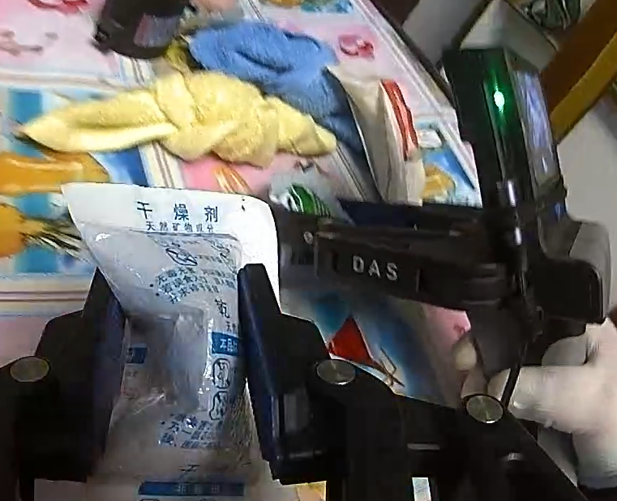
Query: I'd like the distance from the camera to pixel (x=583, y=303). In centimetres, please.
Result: approximately 16.6 cm
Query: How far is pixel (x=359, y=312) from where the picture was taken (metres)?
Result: approximately 0.290 m
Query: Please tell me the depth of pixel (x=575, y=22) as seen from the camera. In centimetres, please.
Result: approximately 119.0 cm
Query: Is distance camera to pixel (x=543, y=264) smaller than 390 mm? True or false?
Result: true
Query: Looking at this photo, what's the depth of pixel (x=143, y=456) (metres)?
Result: approximately 0.095 m
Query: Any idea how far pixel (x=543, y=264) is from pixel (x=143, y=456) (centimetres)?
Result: approximately 14.8 cm
